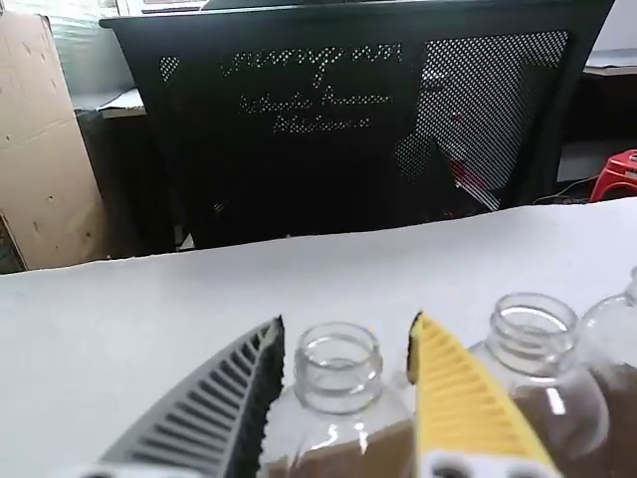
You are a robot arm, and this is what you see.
- From where the camera is, is the point at (441, 450) the more distant one compared to the point at (511, 19)? Return a boolean.
- false
- How far into the scene is the point at (407, 327), counting from the camera, in centimeters?
- roughly 29.7 centimeters
- I need to know: is the point at (200, 122) over 78 centimeters from the camera? Return a boolean.
- false
